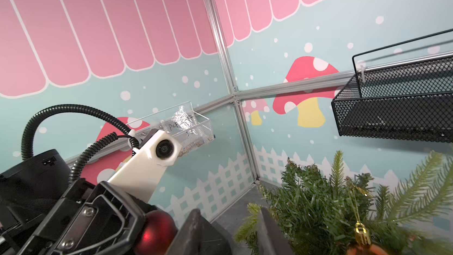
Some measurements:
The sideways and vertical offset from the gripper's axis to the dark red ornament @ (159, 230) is 4.7 cm left and 2.6 cm down.
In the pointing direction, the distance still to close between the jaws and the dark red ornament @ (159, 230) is 1.3 cm.
